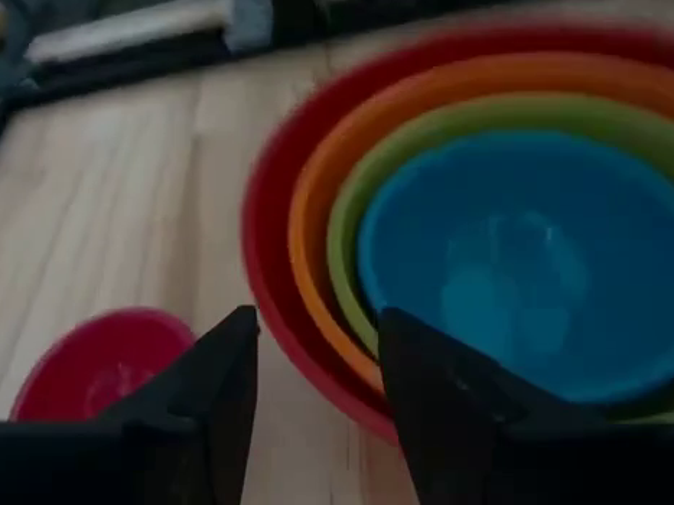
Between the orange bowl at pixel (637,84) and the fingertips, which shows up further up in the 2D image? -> The orange bowl at pixel (637,84).
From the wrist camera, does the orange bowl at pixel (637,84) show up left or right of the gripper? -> Right.
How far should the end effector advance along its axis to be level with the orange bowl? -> 0.148 m.
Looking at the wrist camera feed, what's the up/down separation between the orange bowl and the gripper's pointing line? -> Up 0.054 m.
